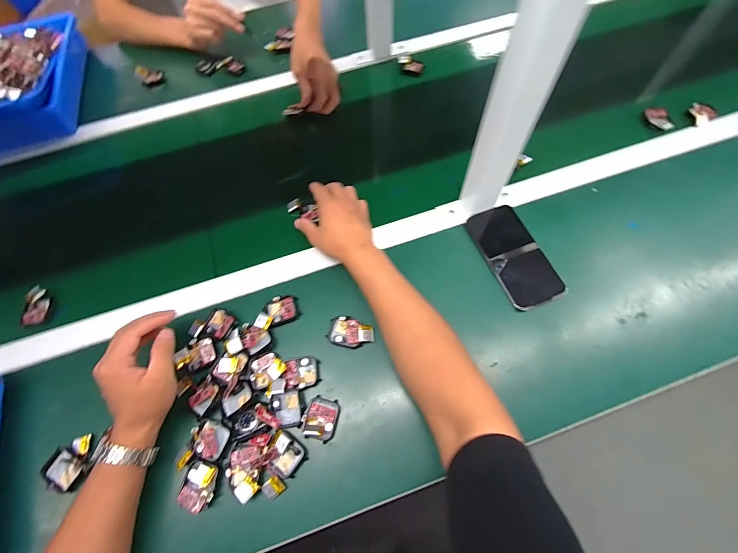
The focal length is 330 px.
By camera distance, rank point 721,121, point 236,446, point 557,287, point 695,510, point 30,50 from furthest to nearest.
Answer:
point 695,510 > point 30,50 > point 721,121 > point 557,287 > point 236,446

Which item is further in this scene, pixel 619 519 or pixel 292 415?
pixel 619 519

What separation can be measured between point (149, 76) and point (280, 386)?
0.712m

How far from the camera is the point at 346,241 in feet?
1.418

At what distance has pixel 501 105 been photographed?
35.6 cm

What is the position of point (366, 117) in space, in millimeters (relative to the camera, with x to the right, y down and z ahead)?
(-7, -384, 786)

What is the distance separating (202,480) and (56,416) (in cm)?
20.0

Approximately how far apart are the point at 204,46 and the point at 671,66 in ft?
4.170

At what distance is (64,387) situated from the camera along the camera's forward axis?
406 millimetres

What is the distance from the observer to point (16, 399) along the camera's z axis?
0.389 meters

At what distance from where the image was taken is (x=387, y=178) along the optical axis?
0.550 metres

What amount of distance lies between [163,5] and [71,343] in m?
0.851

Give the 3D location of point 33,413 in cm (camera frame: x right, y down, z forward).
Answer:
(-39.9, 16.2, 38.7)

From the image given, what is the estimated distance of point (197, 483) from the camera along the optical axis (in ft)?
1.186

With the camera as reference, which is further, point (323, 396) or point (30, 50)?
point (30, 50)

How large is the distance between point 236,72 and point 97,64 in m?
0.388

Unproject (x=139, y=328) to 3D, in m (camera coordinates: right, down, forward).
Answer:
(-0.251, 0.058, 0.357)

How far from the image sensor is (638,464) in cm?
79.8

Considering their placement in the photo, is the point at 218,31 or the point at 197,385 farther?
the point at 218,31

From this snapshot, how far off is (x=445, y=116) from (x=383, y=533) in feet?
2.751

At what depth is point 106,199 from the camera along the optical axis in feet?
2.242

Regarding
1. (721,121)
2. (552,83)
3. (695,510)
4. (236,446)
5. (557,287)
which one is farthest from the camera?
(695,510)

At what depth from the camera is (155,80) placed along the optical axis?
2.256 feet
